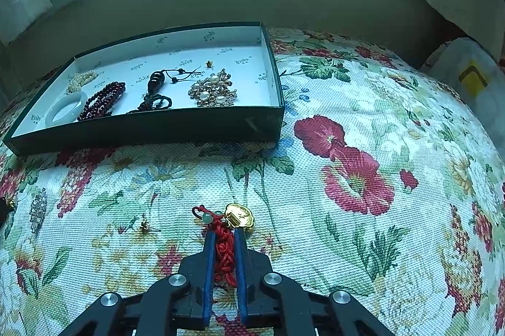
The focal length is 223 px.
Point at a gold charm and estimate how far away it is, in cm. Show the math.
Pixel: (241, 218)
Endpoints: (224, 215), (254, 218)
Span in pixels = sqrt((254 - 224)^2 + (218 - 215)^2) = 30 px
True span ≈ 1.9 cm
Distance = focal length * true span / span in pixels = 223 * 1.9 / 30 = 14.1 cm
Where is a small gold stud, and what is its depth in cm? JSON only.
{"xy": [209, 64], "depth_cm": 24.2}
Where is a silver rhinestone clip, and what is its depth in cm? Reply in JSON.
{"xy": [37, 209], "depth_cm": 14.6}
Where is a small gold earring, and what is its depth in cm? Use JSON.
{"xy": [147, 226], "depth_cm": 13.8}
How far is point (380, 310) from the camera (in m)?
0.093
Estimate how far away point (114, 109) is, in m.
0.216
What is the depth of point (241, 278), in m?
0.082
